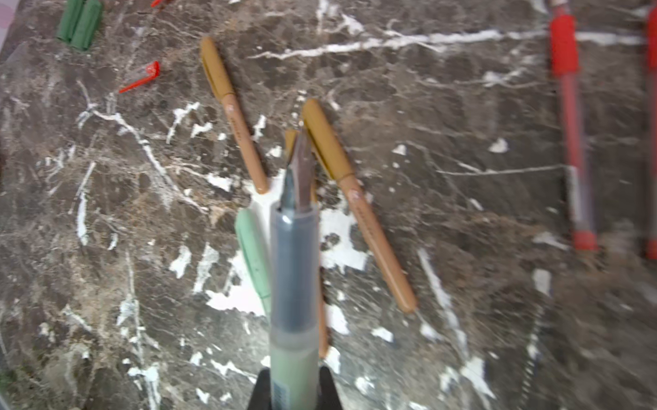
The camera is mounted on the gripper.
Distance of pixel (417,257) from the lens? I need it in millimeters. Answer in a sentence.
Its depth is about 194 millimetres.
Which is the closer of the two, pixel (22,265) or pixel (505,154)? Tell me briefly.
Pixel (505,154), it seems.
How much distance separates the camera from pixel (488,60)? I need it in millimeters. Answer in a sentence.
Its depth is about 193 millimetres.
Pixel (427,179) is how far from the camera? I need it in millimeters. Tell me briefly.
197 millimetres.
Any idea how far pixel (361,267) is from pixel (488,60)? I need it in millimeters. Tell me briefly.
138 millimetres or so.
Along the viewing direction, how far away is pixel (265,210)? I need it in millimeters. Tell me briefly.
Close to 224 millimetres.
What's the as-the-crow-flies distance from pixel (22,265) to pixel (427,179)? I need it in millimeters. Answer in a sentence.
They're about 404 millimetres apart.
What's the depth to pixel (361,267)? I need it in millimeters. Tell me briefly.
203 millimetres.
